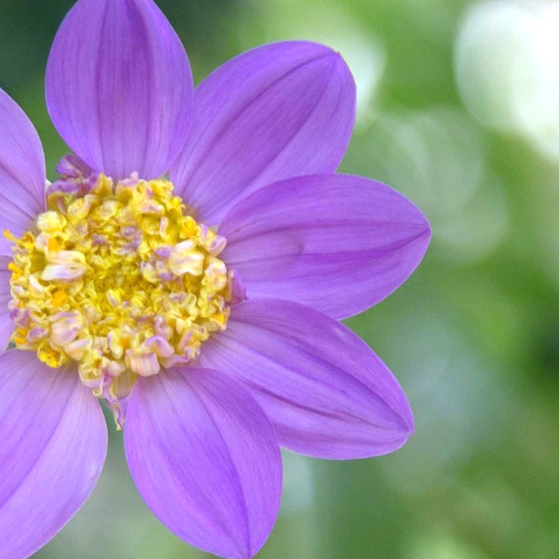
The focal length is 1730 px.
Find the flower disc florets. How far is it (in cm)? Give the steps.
Pixel: (117, 281)
Edge pixels: (15, 243), (225, 318)
Apparent size = √((225 − 15)² + (318 − 243)²) = 223 px
Actual size ≈ 2.6 cm
Depth = focal length × actual size / apparent size = 1730 × 2.6 / 223 = 20.2 cm
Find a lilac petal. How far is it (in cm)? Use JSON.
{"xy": [4, 465], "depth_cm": 19.2}
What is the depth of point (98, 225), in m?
0.203
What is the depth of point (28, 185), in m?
0.193
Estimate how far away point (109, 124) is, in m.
0.190
